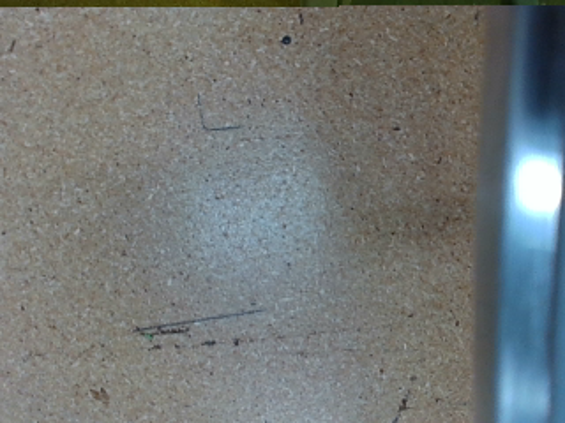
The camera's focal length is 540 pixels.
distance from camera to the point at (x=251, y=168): 236 mm
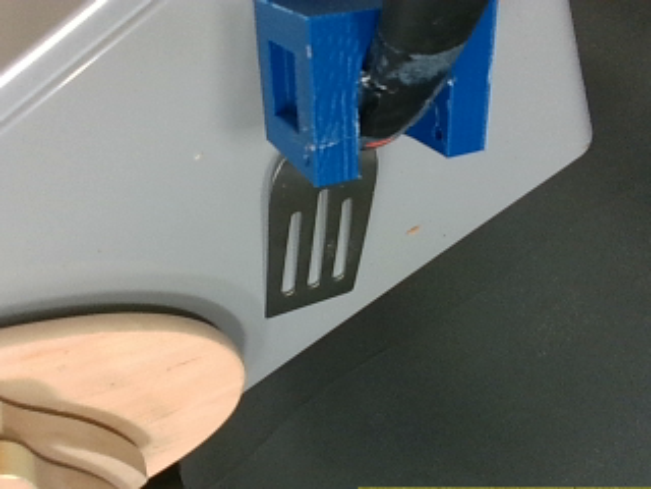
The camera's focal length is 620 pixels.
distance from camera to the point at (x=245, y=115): 191 mm
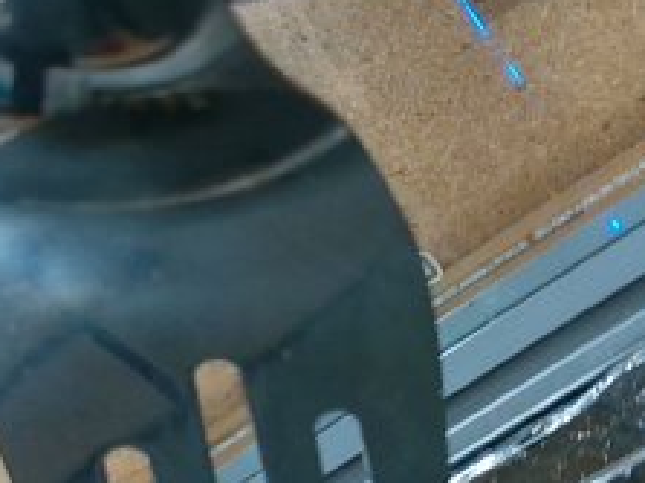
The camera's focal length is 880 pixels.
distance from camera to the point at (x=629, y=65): 310 mm
